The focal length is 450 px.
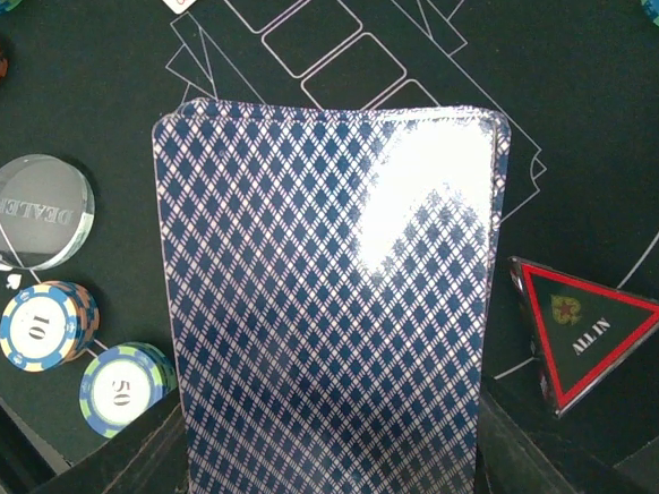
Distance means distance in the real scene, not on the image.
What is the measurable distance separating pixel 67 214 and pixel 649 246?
10.95 inches

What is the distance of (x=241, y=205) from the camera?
2.77 inches

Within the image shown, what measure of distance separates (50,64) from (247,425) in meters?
0.26

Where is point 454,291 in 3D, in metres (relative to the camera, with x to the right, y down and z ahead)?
(0.020, 0.007, 0.072)

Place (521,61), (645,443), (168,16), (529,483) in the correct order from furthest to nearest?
1. (168,16)
2. (521,61)
3. (645,443)
4. (529,483)

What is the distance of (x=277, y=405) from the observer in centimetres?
7.6

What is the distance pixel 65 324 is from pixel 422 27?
0.23 meters

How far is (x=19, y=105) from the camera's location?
24.3 cm

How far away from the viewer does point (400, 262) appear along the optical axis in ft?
0.23

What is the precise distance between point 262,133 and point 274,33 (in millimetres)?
191

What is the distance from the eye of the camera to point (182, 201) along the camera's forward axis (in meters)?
0.07

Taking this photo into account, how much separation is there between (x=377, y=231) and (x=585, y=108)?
191 mm

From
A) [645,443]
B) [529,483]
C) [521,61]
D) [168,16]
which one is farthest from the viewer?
[168,16]

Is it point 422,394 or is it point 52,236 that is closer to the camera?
point 422,394

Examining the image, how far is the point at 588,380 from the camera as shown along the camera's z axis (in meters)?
0.18

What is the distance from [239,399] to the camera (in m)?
0.07

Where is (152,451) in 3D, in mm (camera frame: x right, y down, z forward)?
(-26, 30, 64)

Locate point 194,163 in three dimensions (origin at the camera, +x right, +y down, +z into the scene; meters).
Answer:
(-0.021, -0.013, 0.070)

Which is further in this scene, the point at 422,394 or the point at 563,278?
the point at 563,278

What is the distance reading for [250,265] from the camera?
72 millimetres

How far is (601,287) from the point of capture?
7.33 inches

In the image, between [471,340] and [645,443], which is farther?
[645,443]

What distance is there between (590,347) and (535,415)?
0.14 meters
